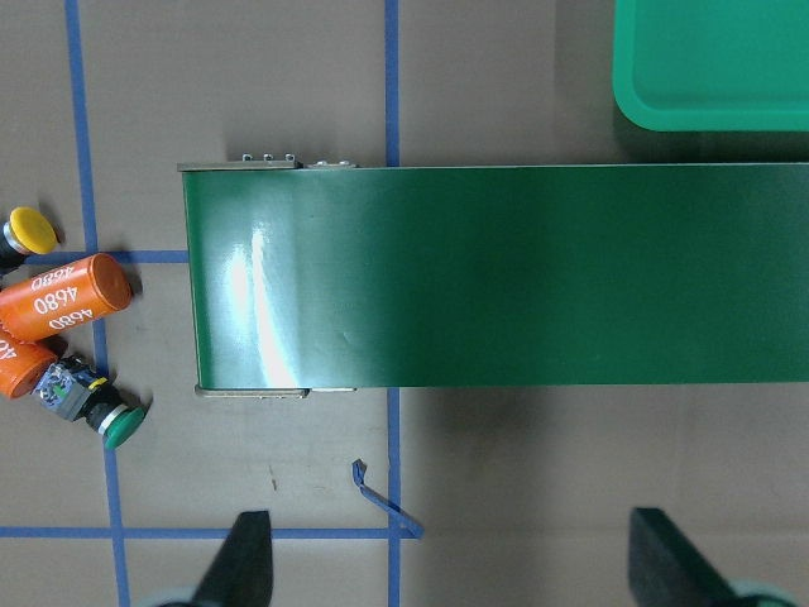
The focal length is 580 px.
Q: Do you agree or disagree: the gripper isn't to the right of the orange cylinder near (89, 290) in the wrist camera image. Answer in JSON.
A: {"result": "disagree"}
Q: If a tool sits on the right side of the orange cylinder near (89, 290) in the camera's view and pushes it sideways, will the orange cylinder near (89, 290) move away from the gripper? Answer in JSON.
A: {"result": "yes"}
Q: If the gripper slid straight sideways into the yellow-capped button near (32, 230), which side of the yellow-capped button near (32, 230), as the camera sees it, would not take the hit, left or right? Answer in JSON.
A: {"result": "left"}
